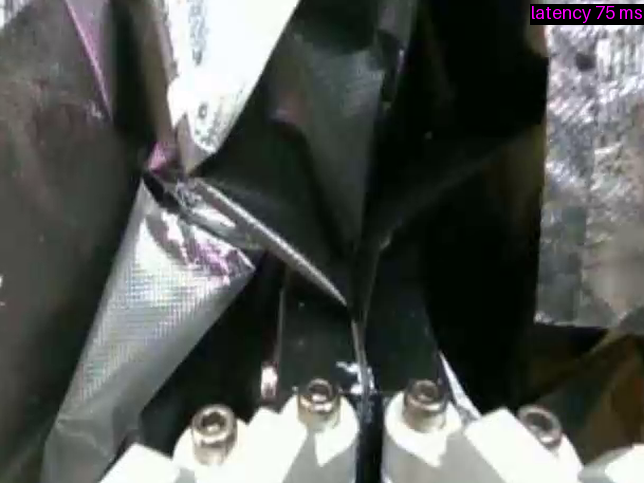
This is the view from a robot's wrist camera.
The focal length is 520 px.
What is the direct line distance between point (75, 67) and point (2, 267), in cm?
5.2 centimetres
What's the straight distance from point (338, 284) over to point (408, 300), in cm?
1.7 centimetres
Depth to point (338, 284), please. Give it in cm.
12.1 centimetres
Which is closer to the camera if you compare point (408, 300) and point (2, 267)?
point (408, 300)
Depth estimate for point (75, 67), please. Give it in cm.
15.4 centimetres
